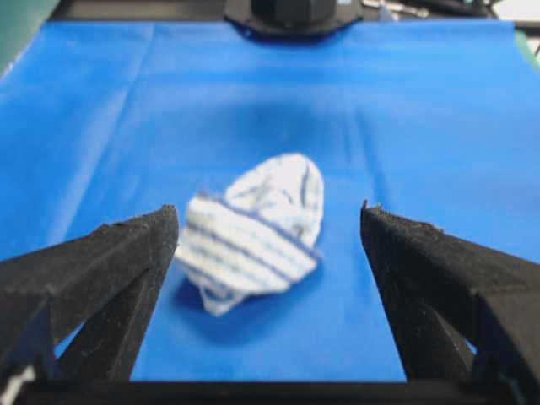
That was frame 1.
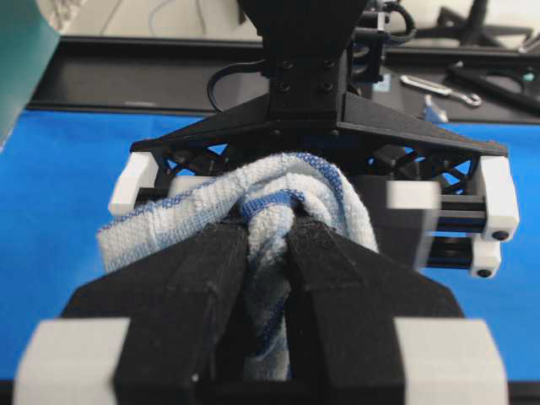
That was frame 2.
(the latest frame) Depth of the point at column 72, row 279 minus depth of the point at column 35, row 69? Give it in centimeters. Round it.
About -25 cm

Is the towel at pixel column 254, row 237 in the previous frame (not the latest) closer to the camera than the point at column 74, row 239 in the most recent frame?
Yes

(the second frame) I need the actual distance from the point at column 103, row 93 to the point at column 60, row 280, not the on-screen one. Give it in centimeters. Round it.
About 32 cm

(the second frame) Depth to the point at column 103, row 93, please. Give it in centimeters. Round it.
About 73 cm

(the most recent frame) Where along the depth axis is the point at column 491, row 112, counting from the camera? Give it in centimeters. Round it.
About 69 cm

